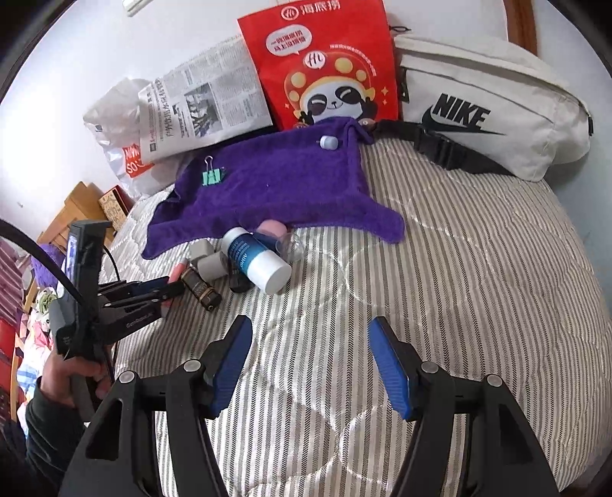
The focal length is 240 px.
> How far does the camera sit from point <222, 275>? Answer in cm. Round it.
25 cm
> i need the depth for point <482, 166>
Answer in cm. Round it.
25 cm
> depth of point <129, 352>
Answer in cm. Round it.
23 cm
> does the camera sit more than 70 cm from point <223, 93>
No
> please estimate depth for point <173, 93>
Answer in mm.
318 mm
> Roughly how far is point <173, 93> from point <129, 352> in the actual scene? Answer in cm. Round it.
46 cm
